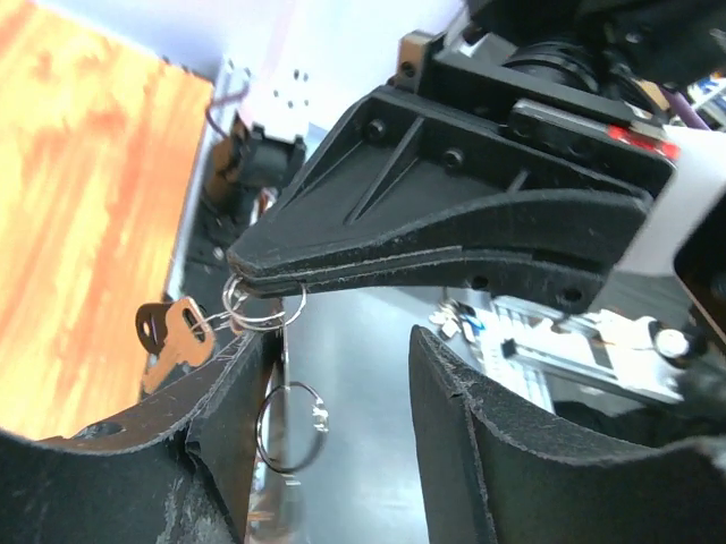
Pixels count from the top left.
<question>depth check: the spot at (153, 254) beyond the spot at (488, 95)?</question>
<answer>Yes</answer>
<question>Would you say the spot at (580, 104) is behind the spot at (292, 401), depth-wise, from the camera's view?</question>
<answer>No</answer>
<question>The spot at (596, 87) is how far from the camera?</question>
<answer>~19.1 cm</answer>
<question>If I drew a straight line from the spot at (442, 523) to the spot at (596, 87), how long would it be?</question>
<answer>~16.9 cm</answer>
<question>Can you tell how far the spot at (398, 339) is from the camera?</question>
<answer>~66.4 cm</answer>
